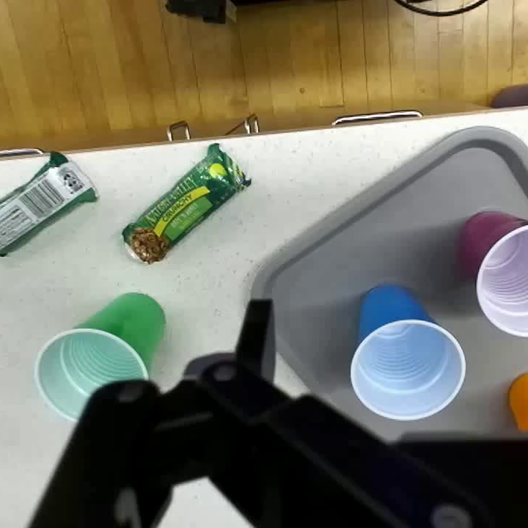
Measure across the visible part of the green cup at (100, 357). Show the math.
Physical size ~ 12.8 cm
Edge pixels: (42, 393), (165, 317)
Size in the image = sqrt((165 - 42)**2 + (393 - 317)**2) = 145 px
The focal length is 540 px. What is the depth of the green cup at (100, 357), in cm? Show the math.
Depth = focal length * physical size / size in the image = 540 * 12.8 / 145 = 47.7 cm
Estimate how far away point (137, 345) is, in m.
0.45
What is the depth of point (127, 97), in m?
1.31
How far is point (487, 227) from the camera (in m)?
0.46
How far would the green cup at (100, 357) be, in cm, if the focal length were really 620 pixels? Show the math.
Depth = focal length * physical size / size in the image = 620 * 12.8 / 145 = 54.7 cm
